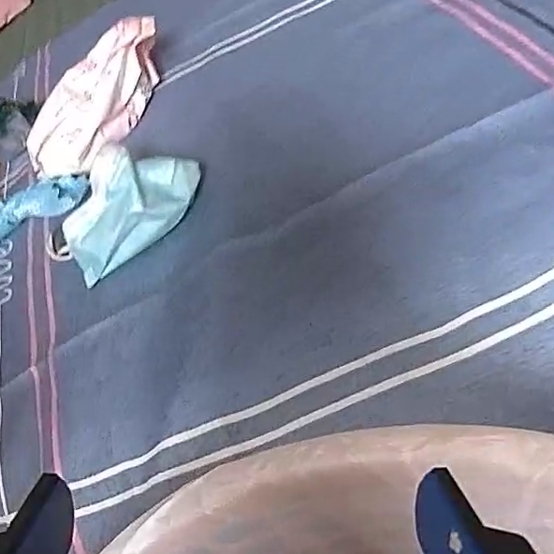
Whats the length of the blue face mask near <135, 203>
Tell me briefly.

Roughly 0.08 meters.

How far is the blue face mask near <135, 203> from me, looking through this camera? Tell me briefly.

Somewhere near 0.30 meters.

